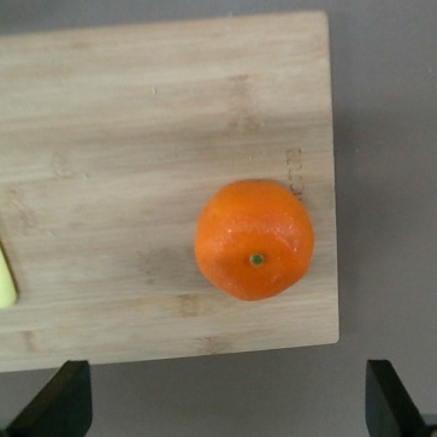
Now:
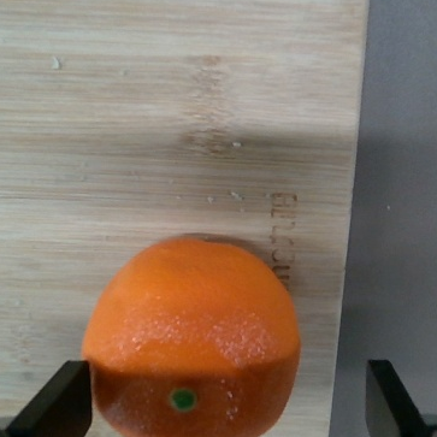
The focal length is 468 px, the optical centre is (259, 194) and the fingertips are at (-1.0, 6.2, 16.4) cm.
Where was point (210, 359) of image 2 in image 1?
[268, 237]
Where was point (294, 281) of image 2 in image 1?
[305, 201]
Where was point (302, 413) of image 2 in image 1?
[320, 283]
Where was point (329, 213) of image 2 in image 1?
[321, 158]
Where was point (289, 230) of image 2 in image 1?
[298, 171]
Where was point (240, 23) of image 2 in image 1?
[256, 54]
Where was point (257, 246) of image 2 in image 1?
[281, 182]
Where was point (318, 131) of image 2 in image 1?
[308, 110]
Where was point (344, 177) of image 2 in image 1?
[327, 135]
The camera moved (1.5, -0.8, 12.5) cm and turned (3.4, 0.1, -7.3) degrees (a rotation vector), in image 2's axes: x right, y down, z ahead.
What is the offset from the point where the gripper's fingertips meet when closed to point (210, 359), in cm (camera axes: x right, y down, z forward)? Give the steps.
In image 1: (268, 237)
Lens distortion: small
Corrected for the turn = (268, 237) rotated by (-3.4, -0.1, 7.3) degrees = (260, 266)
Disparity in y = 266 - 359 = -93 px
Pixels from centre = 266 - 194 = 72 px
Depth = (focal length * move down - pixels from centre * move ahead) / disparity = (468 * (-0.8) - 72 * 12.5) / (-93) = (-374.4 - 900) / (-93) = -1274.4 / (-93) = 13.7 cm
Right of the camera = (x - centre x) * depth / focal length = (210 - 259) * 13.7 / 468 = -1.4 cm
Down from the camera = (y - centre y) * depth / focal length = (359 - 194) * 13.7 / 468 = 4.8 cm
From the fingertips = (right, down, depth) - fingertips = (-1.4, 4.8, 13.7) - (-1.0, 6.2, 16.4) = (-0.4, -1.4, -2.7) cm
Is that point where the fingertips would close? maybe
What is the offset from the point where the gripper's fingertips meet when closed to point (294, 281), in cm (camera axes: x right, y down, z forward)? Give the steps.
In image 1: (305, 201)
Lens distortion: small
Corrected for the turn = (305, 201) rotated by (-3.4, -0.1, 7.3) degrees = (301, 235)
Disparity in y = 235 - 281 = -46 px
Pixels from centre = 235 - 194 = 41 px
Depth = (focal length * move down - pixels from centre * move ahead) / disparity = (468 * (-0.8) - 41 * 12.5) / (-46) = (-374.4 - 512.5) / (-46) = -886.9 / (-46) = 19.3 cm
Right of the camera = (x - centre x) * depth / focal length = (294 - 259) * 19.3 / 468 = 1.4 cm
Down from the camera = (y - centre y) * depth / focal length = (281 - 194) * 19.3 / 468 = 3.6 cm
From the fingertips = (right, down, depth) - fingertips = (1.4, 3.6, 19.3) - (-1.0, 6.2, 16.4) = (2.4, -2.6, 2.9) cm
Is that point where the fingertips would close? no
